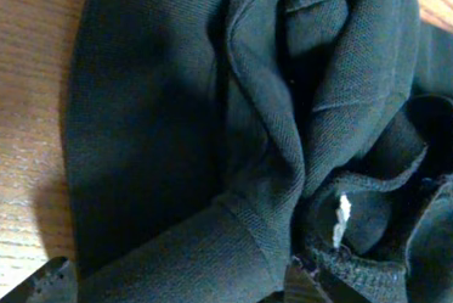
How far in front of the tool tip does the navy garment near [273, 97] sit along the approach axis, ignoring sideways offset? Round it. 0.06 m more.
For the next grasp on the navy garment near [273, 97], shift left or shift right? Right, no doubt.
